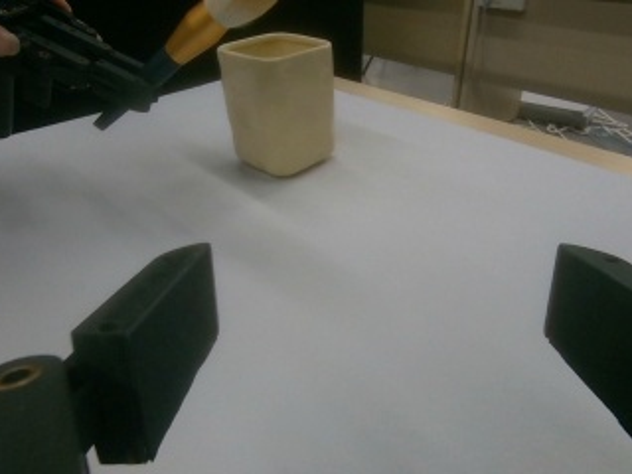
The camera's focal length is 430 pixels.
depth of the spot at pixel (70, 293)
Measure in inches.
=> 11.7in
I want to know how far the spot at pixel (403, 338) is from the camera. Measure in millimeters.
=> 249mm
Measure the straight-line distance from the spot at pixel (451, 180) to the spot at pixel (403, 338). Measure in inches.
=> 7.8in
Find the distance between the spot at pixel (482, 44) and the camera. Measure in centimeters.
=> 159.8cm
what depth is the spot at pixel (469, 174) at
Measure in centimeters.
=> 40.1cm
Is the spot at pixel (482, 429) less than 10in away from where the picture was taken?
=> Yes
